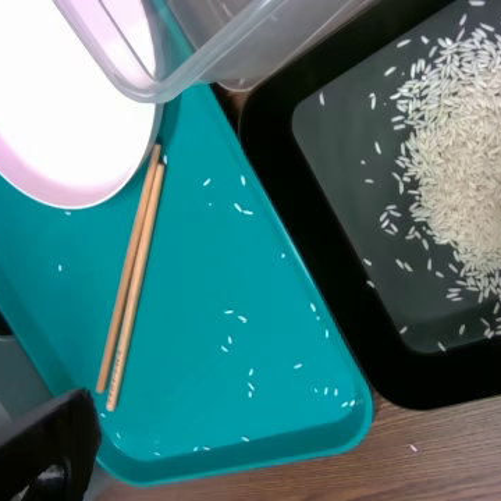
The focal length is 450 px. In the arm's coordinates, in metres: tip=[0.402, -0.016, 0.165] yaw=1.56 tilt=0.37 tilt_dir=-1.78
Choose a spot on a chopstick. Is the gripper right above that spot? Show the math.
Chopstick: at (156, 148)
Spot straight below the gripper: (425, 212)
Offset right in the image ≈ -0.170 m
Offset up in the image ≈ 0.024 m
Image right, in the arm's axes = (cos(yaw), sin(yaw)) = (cos(1.56), sin(1.56)) = (0.011, 1.000)
Image up, in the arm's axes = (-sin(yaw), cos(yaw)) = (-1.000, 0.011)
Move = offset right × image right + offset up × image up = -0.170 × (0.011, 1.000) + 0.024 × (-1.000, 0.011) = (-0.026, -0.170) m
New position = tip + move = (0.402, -0.016) + (-0.026, -0.170) = (0.376, -0.186) m
Length of the move = √((-0.026)² + (-0.170)²) = 0.172 m
Lined up (within 0.02 m)? 0.172 ≥ 0.02, so no
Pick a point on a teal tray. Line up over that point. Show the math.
Teal tray: at (187, 430)
Spot straight below the gripper: (425, 212)
Offset right in the image ≈ -0.176 m
Offset up in the image ≈ -0.209 m
Image right, in the arm's axes = (cos(yaw), sin(yaw)) = (cos(1.56), sin(1.56)) = (0.011, 1.000)
Image up, in the arm's axes = (-sin(yaw), cos(yaw)) = (-1.000, 0.011)
Move = offset right × image right + offset up × image up = -0.176 × (0.011, 1.000) + (-0.209) × (-1.000, 0.011) = (0.207, -0.178) m
New position = tip + move = (0.402, -0.016) + (0.207, -0.178) = (0.609, -0.194) m
Length of the move = √(0.207² + (-0.178)²) = 0.273 m
Lined up before moving (within 0.02 m)? 0.273 ≥ 0.02, so no
